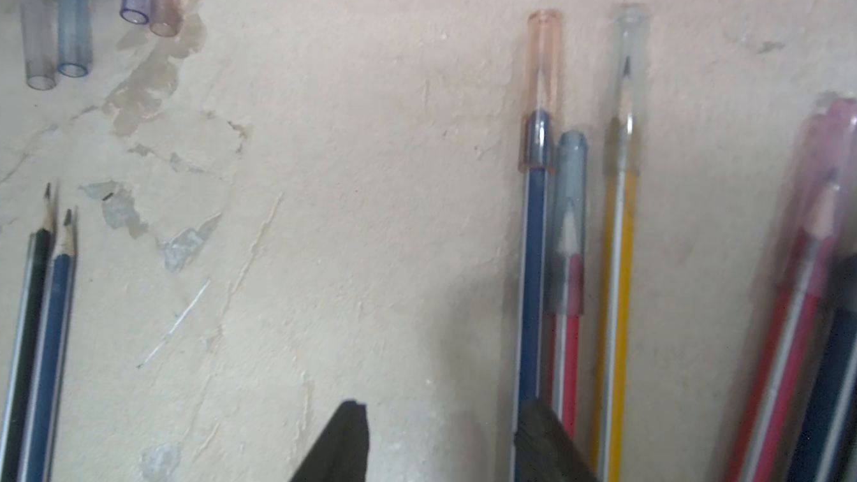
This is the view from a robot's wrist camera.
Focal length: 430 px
### Approach-axis distance from fingertips to the black pencil at pixel x=44, y=237, please. Reply in plain English.
8.7 cm.

### What's the distance from the claw tips to the blue pencil at pixel x=48, y=368? Reply in plain English.
It's 16.8 cm.

### Say whether the black pencil at pixel x=44, y=237 is left of the gripper. True or false?
True.

